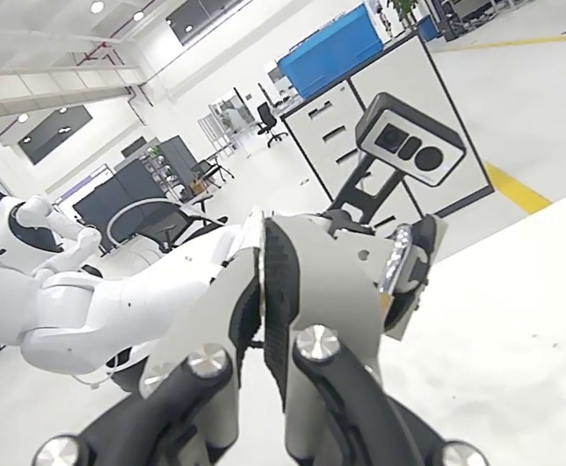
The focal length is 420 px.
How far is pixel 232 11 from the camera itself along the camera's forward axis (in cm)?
606.2

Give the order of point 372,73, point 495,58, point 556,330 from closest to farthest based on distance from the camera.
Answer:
point 556,330
point 372,73
point 495,58

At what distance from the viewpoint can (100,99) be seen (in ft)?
19.955

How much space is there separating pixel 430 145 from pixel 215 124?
6037mm

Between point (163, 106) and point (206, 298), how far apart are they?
6460 millimetres

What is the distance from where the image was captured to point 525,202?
6.528 feet

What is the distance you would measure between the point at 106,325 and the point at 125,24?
6.851 meters

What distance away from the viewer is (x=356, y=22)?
77.72 inches

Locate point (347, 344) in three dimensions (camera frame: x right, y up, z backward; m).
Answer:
(0.016, -0.025, -0.097)

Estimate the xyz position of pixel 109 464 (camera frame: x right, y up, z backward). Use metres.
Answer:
(-0.027, -0.037, -0.064)

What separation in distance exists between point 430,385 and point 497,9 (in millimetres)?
6458

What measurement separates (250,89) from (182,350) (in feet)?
20.862

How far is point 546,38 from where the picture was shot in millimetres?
3933

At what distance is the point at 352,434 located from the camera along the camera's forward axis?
7.4 cm

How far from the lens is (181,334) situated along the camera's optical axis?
95 millimetres

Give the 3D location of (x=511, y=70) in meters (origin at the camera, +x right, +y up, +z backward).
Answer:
(2.035, 1.445, -3.851)

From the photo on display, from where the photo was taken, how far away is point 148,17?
610.3 centimetres

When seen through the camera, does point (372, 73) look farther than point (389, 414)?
Yes

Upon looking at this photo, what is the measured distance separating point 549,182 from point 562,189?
0.360ft

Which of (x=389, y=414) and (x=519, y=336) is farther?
(x=519, y=336)

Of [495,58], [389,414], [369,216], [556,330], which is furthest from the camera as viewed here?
[495,58]

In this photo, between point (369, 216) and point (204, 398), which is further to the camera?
point (369, 216)

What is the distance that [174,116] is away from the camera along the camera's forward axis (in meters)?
6.067
